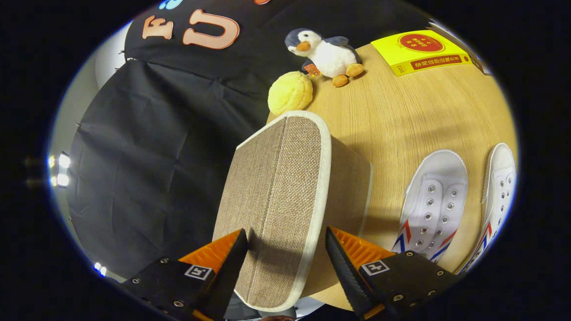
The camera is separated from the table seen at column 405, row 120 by 228 mm.
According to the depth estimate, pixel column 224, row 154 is 1017 mm from the camera.
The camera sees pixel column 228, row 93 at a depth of 973 mm.
